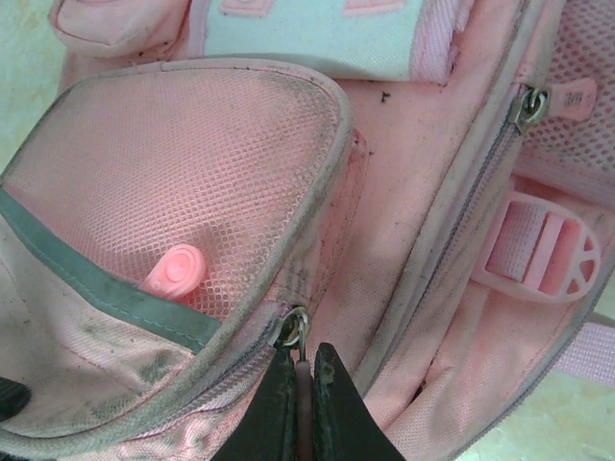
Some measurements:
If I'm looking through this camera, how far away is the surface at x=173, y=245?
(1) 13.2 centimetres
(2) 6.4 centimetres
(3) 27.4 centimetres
(1) 13.2 centimetres

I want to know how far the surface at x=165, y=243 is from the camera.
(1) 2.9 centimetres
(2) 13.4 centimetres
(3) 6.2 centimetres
(2) 13.4 centimetres

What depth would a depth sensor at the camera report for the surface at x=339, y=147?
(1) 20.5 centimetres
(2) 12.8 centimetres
(2) 12.8 centimetres

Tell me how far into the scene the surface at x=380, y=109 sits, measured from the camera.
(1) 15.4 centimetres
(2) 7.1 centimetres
(1) 15.4 centimetres

